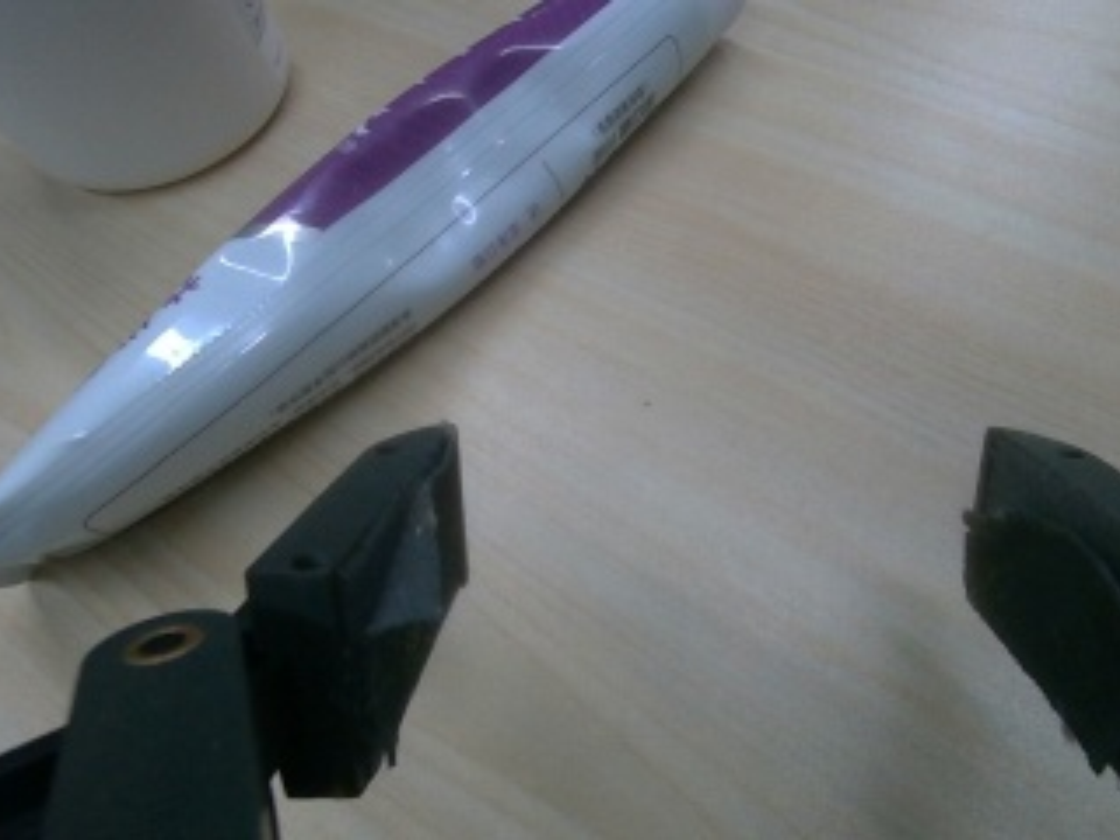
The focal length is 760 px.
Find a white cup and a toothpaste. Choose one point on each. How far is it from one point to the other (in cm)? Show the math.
White cup: at (131, 89), depth ~ 16.8 cm
Toothpaste: at (397, 222), depth ~ 14.1 cm
Offset in the image plane ~ 7.8 cm
Depth offset = 16.8 - 14.1 = 2.7 cm
Total distance = sqrt(offset in the image plane**2 + depth offset**2) = sqrt(7.8**2 + 2.7**2) = 8.3 cm
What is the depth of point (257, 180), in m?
0.19
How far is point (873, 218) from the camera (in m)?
0.17
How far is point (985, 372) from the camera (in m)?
0.14
